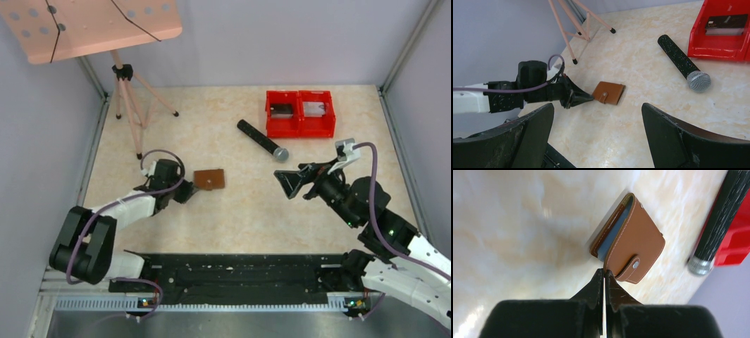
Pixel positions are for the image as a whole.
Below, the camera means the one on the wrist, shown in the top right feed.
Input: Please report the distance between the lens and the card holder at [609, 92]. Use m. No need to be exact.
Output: About 0.51 m.
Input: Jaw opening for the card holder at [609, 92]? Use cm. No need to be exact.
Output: About 8 cm.
